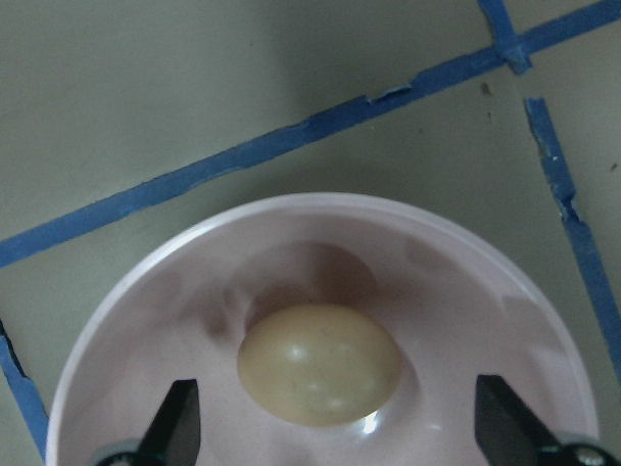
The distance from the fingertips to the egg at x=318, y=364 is 1.1 cm.
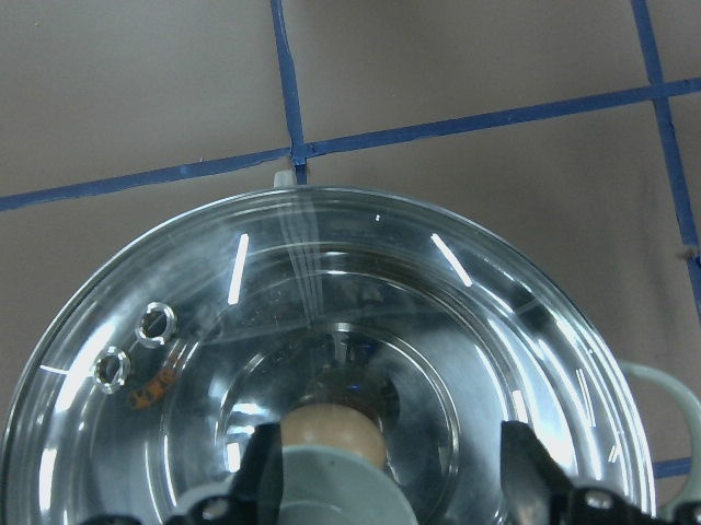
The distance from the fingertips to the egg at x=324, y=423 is 8.6 cm.
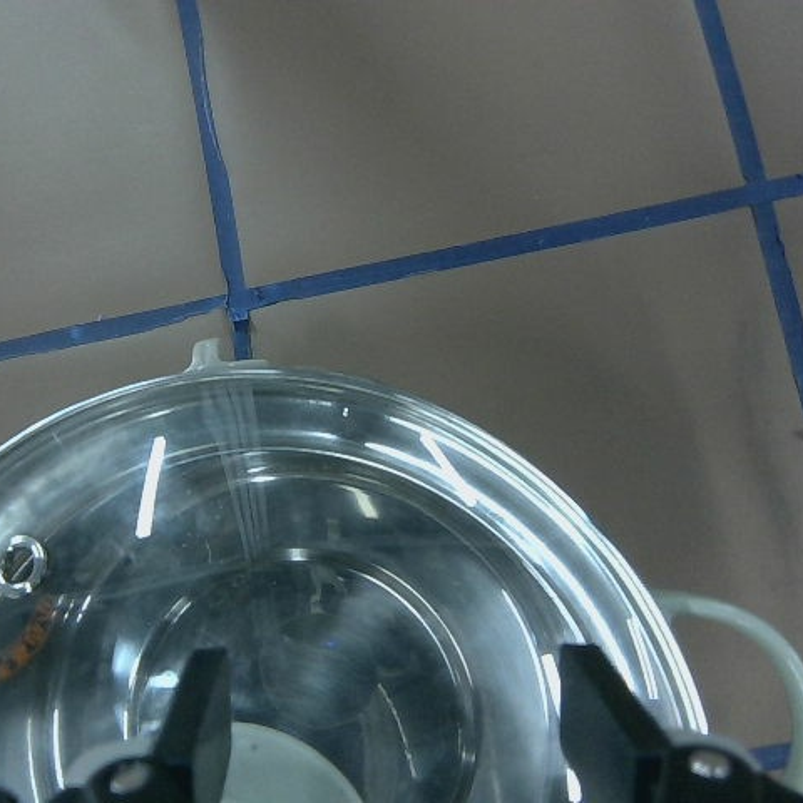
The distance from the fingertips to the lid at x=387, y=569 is 12.6 cm.
